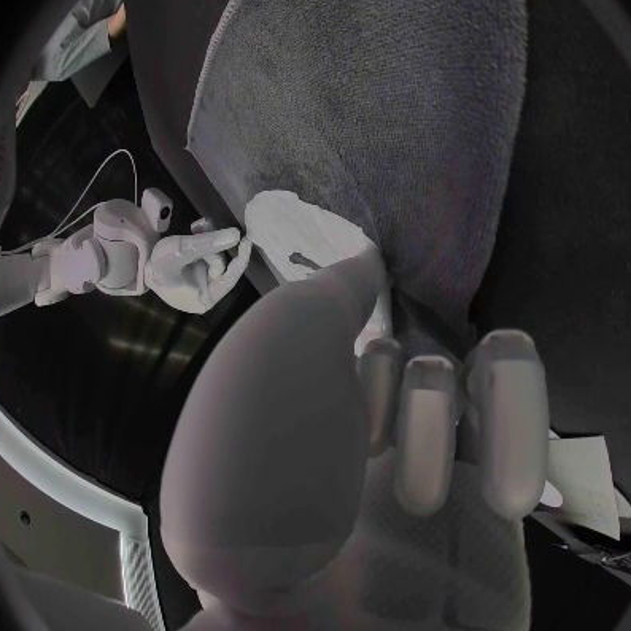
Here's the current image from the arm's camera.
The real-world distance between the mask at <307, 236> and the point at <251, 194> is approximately 2.6 in.
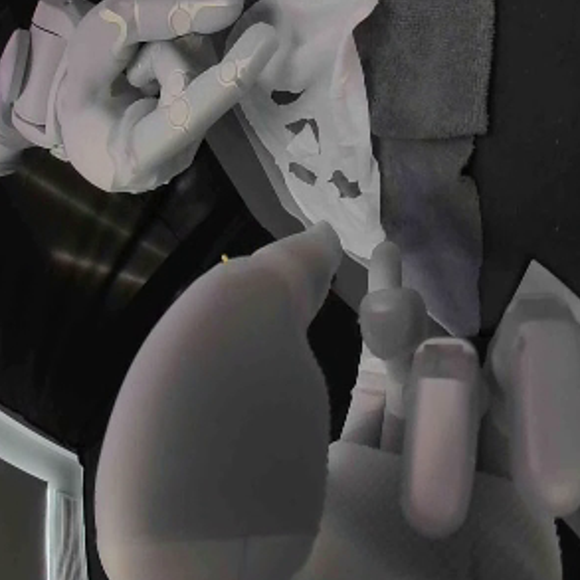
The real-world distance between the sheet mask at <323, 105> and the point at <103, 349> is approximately 58.6 in.
